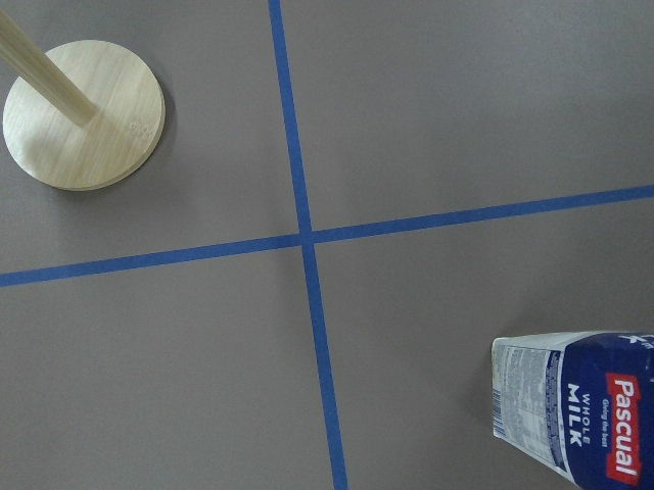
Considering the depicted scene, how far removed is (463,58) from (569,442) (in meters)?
0.306

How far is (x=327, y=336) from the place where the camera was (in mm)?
361

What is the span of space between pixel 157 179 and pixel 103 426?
192mm

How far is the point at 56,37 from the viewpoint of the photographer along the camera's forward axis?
0.405 meters

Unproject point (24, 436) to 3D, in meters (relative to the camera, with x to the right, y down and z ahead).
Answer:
(-0.223, 0.139, 0.347)

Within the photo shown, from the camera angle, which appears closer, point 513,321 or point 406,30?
point 513,321

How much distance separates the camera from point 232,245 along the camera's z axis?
373 mm

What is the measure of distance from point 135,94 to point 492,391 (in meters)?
0.362

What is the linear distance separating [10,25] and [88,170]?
11.9cm

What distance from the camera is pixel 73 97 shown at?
0.348m

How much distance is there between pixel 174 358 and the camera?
0.358 meters

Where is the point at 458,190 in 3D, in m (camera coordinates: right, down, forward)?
(0.105, -0.046, 0.383)

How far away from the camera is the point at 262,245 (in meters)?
0.373

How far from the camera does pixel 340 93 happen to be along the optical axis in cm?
39.7

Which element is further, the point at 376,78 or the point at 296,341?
the point at 376,78

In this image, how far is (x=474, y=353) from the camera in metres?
0.360

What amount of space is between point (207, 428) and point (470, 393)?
0.642ft

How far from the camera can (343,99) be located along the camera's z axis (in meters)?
0.396

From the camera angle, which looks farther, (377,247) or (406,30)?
(406,30)

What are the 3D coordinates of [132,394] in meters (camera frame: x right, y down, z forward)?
(-0.145, 0.109, 0.353)
